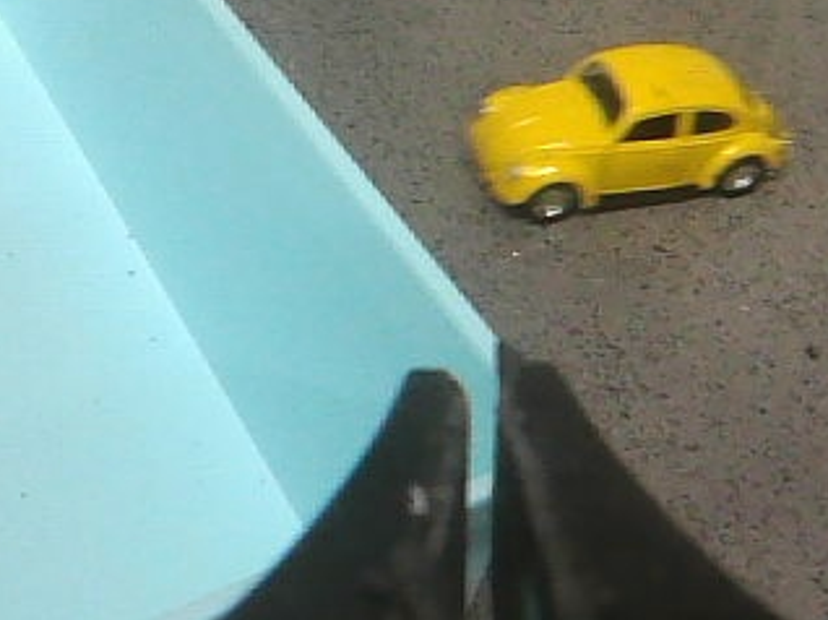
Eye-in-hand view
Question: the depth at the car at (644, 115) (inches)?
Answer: 15.6

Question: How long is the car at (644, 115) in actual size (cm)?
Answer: 10.0

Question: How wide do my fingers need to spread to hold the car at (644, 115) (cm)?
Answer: 4.7

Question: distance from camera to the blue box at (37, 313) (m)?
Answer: 0.333

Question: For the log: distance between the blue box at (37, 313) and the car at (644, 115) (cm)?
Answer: 18.4

